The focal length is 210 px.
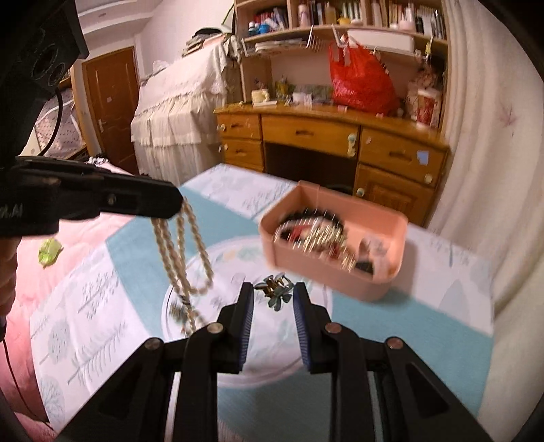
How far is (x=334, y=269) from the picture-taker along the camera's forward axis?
0.665 ft

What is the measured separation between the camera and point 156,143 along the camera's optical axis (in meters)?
1.426

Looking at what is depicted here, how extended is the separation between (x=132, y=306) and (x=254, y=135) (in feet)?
3.217

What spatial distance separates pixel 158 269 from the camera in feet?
0.889

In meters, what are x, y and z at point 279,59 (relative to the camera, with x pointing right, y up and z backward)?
(0.044, 1.225, -1.076)

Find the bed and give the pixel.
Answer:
(28, 289)

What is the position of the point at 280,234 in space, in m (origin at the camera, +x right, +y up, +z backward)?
(0.010, 0.000, -0.277)

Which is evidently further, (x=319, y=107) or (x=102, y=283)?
(x=319, y=107)

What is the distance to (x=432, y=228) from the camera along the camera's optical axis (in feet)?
1.823

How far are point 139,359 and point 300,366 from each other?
6.24 inches

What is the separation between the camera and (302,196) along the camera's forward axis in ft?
1.063

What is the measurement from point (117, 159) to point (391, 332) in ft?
11.851

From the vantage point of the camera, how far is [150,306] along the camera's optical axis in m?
0.224

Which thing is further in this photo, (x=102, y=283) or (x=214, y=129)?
(x=214, y=129)

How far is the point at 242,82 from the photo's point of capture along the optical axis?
3.495ft

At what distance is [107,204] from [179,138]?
1.465 metres

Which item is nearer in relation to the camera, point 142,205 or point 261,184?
point 142,205

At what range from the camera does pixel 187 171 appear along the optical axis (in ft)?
4.617
